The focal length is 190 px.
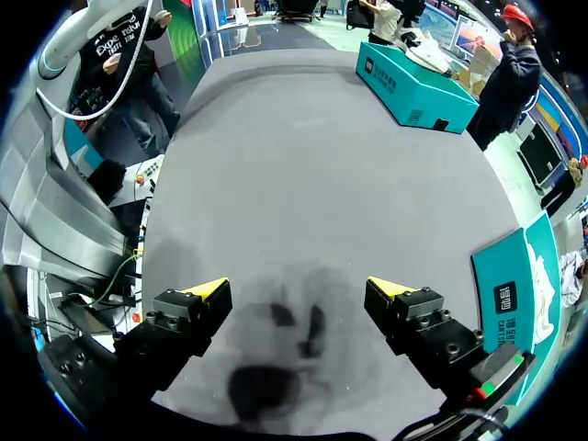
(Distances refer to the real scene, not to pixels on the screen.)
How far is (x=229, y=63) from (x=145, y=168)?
58.9 cm

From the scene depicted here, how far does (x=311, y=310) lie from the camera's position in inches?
9.66

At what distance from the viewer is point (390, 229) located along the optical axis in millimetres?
302

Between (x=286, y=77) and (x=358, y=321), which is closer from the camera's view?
(x=358, y=321)

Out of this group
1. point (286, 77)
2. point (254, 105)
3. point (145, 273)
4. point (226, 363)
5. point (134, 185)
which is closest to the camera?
point (226, 363)

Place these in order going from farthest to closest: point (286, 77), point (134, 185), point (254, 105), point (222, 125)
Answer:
1. point (134, 185)
2. point (286, 77)
3. point (254, 105)
4. point (222, 125)

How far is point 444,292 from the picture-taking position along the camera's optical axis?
0.25 metres

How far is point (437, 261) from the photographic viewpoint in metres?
0.27

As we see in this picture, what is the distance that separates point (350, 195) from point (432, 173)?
0.742 feet

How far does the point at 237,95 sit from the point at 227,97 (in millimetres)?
32

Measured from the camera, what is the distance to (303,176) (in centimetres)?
34.8

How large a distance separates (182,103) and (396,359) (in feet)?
9.03

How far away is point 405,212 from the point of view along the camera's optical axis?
31.7 cm

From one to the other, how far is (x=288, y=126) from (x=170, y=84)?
10.938 feet

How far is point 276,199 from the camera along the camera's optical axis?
0.33 metres

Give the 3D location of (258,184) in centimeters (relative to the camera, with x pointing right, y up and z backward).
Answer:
(-7.0, 4.8, -33.9)

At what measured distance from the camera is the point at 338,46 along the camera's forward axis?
103.64 inches

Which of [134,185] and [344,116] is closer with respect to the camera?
[344,116]

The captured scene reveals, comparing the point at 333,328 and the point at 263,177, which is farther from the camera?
the point at 263,177

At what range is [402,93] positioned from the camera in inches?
14.95

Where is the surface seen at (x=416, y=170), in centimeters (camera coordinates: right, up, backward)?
(26.0, 9.0, -36.5)

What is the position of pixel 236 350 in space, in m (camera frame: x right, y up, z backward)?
(-0.086, -0.196, -0.213)

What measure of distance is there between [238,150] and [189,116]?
9.84 inches
